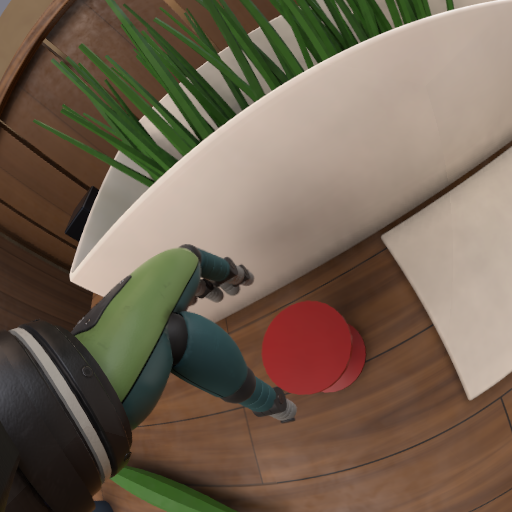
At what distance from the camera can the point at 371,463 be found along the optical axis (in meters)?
0.206

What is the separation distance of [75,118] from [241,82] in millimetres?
256

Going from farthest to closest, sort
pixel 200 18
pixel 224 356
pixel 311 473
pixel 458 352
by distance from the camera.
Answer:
pixel 200 18
pixel 311 473
pixel 458 352
pixel 224 356

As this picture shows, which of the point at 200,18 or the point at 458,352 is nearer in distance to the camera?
the point at 458,352

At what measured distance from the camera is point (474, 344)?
7.88 inches

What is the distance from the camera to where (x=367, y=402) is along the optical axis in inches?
9.90

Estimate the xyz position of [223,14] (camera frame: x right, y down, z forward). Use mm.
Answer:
(-36, -267, 184)

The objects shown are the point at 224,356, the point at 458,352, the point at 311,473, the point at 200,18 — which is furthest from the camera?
the point at 200,18

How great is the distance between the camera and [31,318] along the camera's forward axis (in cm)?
132.3

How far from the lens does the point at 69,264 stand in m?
1.914

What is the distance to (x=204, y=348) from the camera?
93mm

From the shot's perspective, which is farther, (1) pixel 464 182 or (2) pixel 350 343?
(1) pixel 464 182

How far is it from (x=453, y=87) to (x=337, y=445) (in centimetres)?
45.4

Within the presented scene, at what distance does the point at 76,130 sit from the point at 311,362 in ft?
5.639

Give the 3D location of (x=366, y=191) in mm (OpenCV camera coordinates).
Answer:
(135, -79, 280)

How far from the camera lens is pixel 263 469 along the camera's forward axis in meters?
0.269

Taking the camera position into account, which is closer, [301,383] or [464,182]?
[301,383]

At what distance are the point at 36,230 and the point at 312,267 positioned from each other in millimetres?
2267

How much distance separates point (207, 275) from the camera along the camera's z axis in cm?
15.7

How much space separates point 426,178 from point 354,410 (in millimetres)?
322

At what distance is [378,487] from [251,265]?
1.125ft

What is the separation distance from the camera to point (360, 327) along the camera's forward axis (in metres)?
0.304

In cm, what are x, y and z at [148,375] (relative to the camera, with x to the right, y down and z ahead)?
(-3.5, 3.9, 7.0)
